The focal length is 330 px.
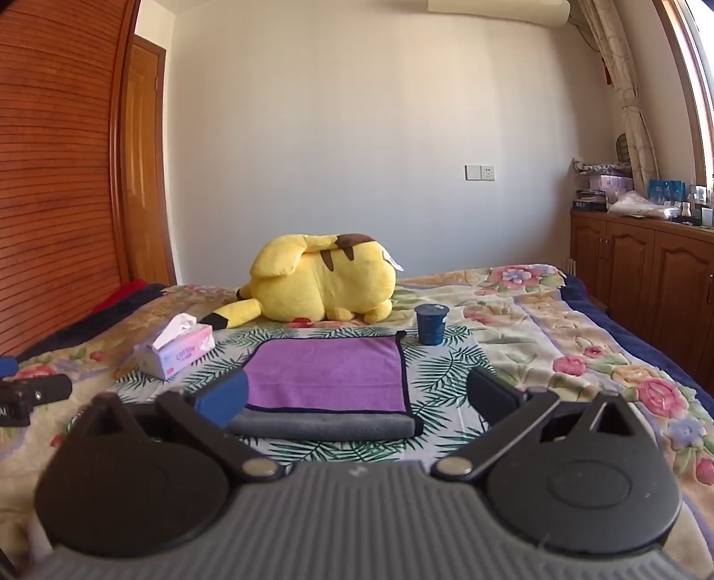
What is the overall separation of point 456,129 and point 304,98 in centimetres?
86.7

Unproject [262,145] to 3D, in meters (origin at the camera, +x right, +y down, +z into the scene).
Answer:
(-0.560, -0.849, 1.705)

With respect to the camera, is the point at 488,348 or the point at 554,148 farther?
the point at 554,148

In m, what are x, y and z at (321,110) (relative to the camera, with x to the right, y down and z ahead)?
(-0.211, -1.017, 1.625)

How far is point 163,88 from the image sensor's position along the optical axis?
1.585 m

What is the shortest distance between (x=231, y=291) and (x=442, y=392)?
2.921 feet

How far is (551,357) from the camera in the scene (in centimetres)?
54.8

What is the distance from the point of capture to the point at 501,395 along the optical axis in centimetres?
9.1

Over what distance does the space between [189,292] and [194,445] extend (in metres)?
1.125

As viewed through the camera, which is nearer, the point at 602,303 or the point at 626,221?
the point at 626,221

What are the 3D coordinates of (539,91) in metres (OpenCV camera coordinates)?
(1.050, -1.179, 1.449)

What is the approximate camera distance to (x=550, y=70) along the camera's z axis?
1393 mm

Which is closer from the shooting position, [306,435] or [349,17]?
[306,435]

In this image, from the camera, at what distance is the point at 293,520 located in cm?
4.3

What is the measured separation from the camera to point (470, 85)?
1.503 meters

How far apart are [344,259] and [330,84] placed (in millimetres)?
1330

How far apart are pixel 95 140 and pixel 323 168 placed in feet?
3.969

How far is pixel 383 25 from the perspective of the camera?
1438 mm

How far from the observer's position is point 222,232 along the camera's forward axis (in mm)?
1875

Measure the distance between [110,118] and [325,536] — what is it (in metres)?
1.274

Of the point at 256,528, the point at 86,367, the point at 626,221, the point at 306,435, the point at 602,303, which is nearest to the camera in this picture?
the point at 256,528

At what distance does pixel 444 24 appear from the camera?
1.398 meters

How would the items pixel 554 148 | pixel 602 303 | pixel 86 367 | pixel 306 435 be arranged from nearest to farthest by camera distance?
pixel 306 435 < pixel 86 367 < pixel 602 303 < pixel 554 148
